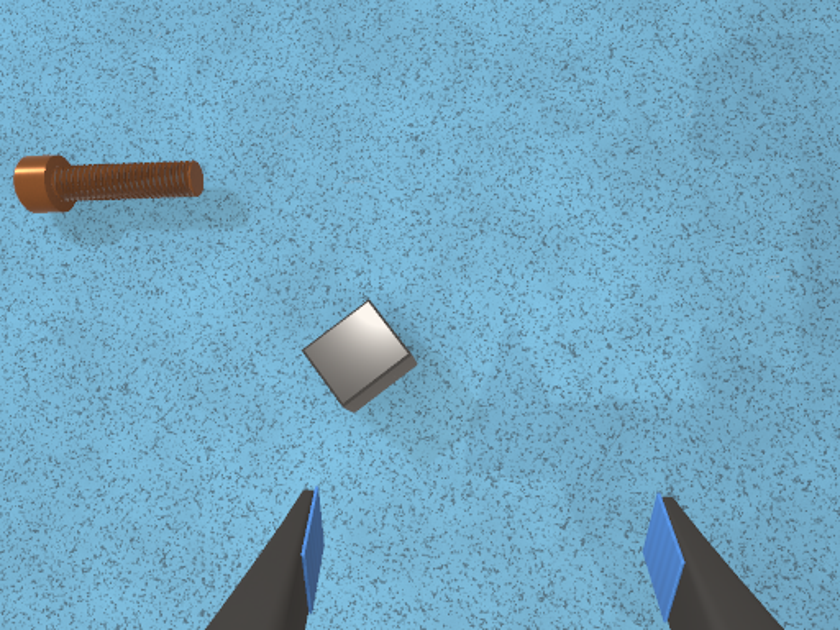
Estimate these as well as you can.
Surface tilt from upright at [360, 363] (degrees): 90
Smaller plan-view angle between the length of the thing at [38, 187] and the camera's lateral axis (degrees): 0
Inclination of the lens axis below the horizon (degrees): 76
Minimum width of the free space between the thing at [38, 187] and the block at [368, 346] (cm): 11.0
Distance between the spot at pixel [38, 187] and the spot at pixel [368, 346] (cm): 19.9
